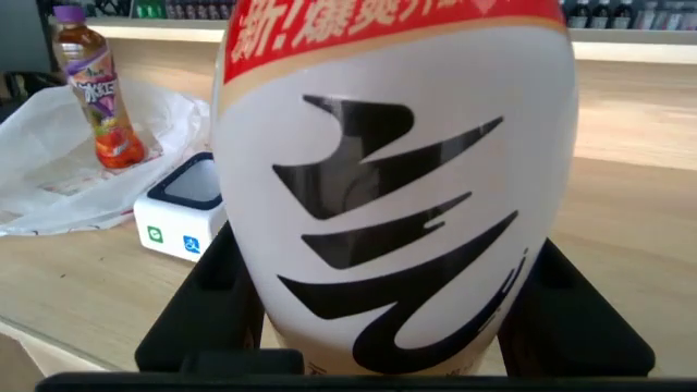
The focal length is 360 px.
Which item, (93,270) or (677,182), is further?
(677,182)

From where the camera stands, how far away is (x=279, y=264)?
70 millimetres

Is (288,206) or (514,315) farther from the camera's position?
(514,315)

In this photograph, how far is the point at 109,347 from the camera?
289 mm

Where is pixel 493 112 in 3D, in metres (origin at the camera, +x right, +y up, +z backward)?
(0.022, 0.013, -0.054)

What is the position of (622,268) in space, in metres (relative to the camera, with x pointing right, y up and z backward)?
(0.266, -0.070, -0.345)

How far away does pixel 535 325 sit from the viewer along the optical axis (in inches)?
2.91

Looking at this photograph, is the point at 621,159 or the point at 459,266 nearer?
the point at 459,266

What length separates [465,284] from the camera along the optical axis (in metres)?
0.067

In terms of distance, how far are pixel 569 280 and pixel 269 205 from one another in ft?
0.227

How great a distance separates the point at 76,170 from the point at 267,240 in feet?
2.015

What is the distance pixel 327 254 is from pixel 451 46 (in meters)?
0.039

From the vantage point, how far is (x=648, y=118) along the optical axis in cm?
46.9

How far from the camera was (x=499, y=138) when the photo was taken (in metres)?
0.056

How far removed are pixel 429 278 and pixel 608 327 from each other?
1.53 inches

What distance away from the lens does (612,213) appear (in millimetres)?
414

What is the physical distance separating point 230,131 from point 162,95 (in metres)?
0.616

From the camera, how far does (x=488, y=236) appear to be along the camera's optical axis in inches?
2.48

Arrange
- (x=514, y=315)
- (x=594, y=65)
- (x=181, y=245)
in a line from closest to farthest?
1. (x=514, y=315)
2. (x=181, y=245)
3. (x=594, y=65)

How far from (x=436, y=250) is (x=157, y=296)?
339 mm

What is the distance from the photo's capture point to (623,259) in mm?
354

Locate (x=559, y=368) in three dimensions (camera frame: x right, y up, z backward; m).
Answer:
(0.040, -0.032, -0.066)

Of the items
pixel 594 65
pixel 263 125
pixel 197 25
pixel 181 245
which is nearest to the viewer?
pixel 263 125
